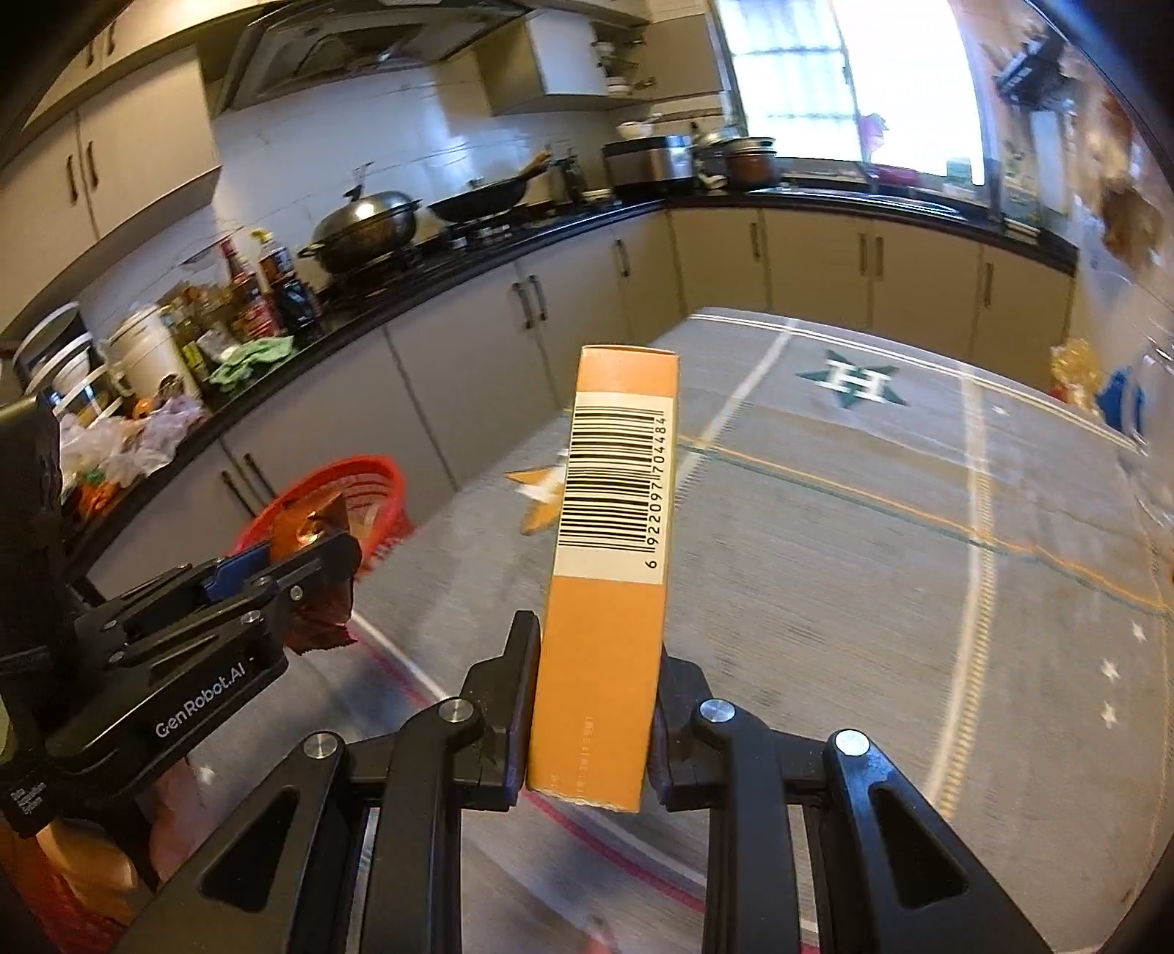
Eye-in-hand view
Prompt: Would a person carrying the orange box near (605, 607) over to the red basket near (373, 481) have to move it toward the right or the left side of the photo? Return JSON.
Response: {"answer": "left"}

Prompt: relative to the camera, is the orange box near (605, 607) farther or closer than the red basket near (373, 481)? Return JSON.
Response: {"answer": "closer"}

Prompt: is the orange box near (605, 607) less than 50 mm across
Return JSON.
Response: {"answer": true}

